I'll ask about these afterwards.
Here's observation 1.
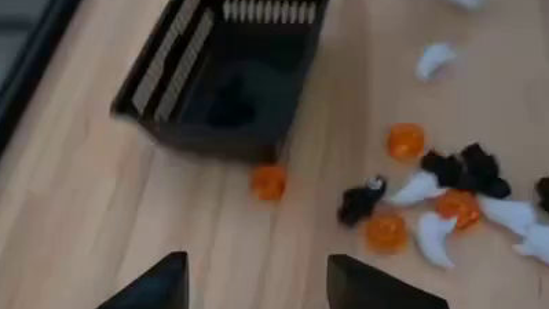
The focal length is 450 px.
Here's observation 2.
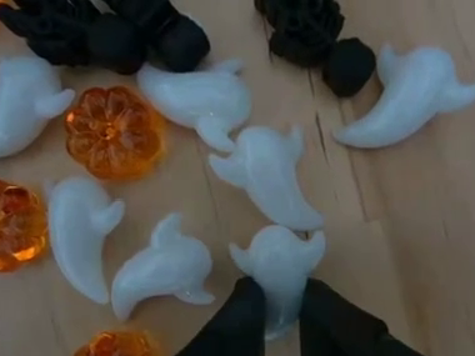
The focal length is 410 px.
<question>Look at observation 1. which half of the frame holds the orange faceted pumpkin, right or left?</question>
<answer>right</answer>
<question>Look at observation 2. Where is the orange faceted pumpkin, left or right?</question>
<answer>left</answer>
